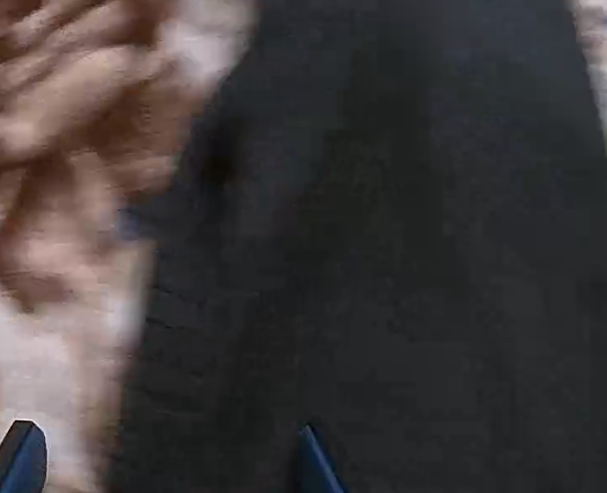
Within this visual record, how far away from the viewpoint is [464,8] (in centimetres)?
19.7

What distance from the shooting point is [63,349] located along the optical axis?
117mm

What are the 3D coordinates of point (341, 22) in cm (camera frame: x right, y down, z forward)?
(1.8, -8.1, 17.4)

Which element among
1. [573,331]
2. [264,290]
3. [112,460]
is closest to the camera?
[112,460]

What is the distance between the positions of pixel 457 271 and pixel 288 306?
0.058 metres

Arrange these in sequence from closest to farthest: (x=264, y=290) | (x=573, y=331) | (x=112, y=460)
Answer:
(x=112, y=460), (x=264, y=290), (x=573, y=331)

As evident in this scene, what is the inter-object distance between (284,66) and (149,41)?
0.046 m

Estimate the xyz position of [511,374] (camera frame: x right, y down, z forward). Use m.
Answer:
(0.070, 0.039, 0.154)

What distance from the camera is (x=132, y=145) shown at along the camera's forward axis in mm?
142

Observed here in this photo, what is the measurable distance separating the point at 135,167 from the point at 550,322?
146mm

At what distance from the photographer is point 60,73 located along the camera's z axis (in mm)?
139

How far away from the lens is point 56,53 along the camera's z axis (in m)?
0.140

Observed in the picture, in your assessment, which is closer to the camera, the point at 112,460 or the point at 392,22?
the point at 112,460

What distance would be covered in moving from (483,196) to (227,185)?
0.088m

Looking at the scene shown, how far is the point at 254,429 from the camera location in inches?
5.02

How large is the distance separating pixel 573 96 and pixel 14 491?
0.250 meters

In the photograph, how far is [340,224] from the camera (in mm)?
151

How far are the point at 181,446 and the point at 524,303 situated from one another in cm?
11.9

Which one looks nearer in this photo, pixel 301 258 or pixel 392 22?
pixel 301 258

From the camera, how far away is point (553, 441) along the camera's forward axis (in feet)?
0.494

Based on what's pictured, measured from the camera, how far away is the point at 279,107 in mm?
158

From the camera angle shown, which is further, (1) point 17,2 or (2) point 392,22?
(2) point 392,22

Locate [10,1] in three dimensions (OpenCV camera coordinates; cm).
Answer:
(-9.3, -8.8, 13.9)
